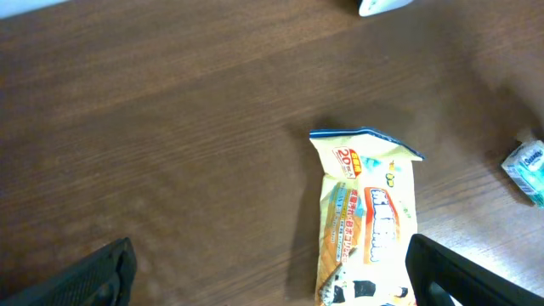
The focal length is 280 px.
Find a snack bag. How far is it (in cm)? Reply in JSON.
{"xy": [369, 224], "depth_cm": 29.3}
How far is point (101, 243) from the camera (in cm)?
32.6
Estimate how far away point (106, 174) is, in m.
0.34
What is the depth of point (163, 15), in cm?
35.9
